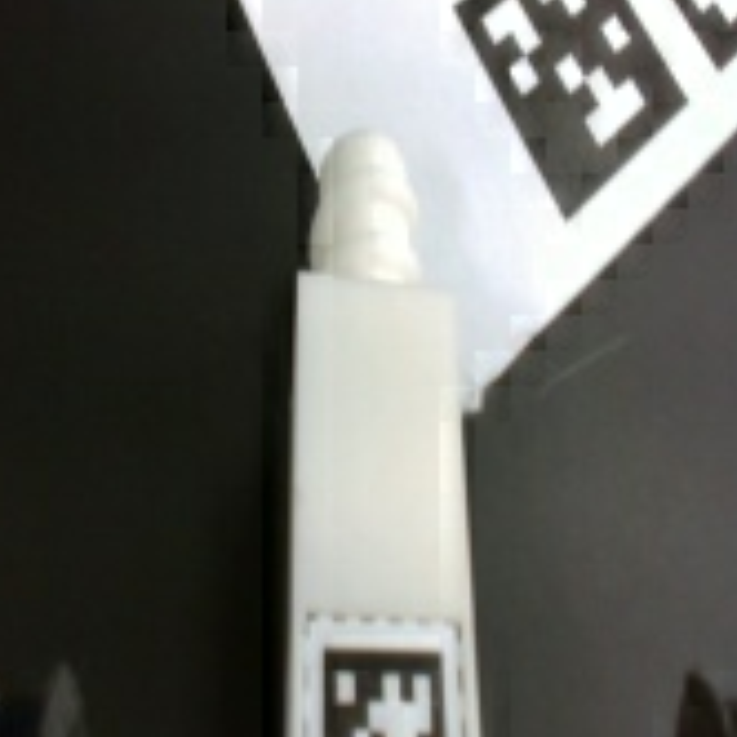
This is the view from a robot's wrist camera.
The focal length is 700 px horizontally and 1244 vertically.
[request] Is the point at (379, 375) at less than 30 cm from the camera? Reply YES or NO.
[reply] YES
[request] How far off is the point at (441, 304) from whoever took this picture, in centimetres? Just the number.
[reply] 13.4
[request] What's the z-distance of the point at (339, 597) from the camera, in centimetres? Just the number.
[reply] 11.5
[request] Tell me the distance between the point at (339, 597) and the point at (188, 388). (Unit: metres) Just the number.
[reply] 0.057
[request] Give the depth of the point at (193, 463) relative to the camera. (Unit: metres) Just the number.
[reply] 0.151
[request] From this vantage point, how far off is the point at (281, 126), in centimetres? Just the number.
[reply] 18.1
